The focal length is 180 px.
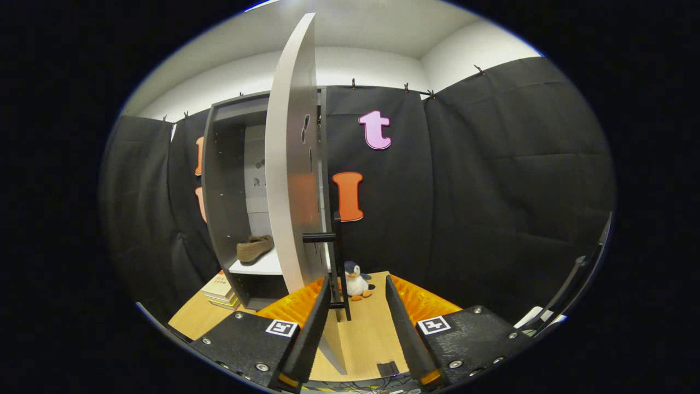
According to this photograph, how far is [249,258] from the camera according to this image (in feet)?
1.598

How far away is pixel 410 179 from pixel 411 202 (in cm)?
14.7

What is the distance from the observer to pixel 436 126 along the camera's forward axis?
0.898 metres

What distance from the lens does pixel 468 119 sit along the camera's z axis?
657mm

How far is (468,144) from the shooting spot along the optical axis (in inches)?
28.03

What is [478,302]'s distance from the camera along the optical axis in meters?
0.624

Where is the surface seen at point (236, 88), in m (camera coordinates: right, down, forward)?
(-0.774, -0.863, 0.726)

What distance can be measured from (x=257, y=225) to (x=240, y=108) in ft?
1.820

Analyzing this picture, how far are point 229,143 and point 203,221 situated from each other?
2.178 feet

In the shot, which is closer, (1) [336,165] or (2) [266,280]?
(2) [266,280]

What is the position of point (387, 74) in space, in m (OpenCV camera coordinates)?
(0.231, -1.057, 0.931)

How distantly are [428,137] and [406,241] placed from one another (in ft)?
2.342

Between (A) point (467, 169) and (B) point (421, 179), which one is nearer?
(A) point (467, 169)

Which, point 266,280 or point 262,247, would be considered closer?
point 262,247

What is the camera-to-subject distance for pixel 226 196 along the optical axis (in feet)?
1.653

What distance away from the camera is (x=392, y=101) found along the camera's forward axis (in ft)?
2.872

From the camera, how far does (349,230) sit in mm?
954
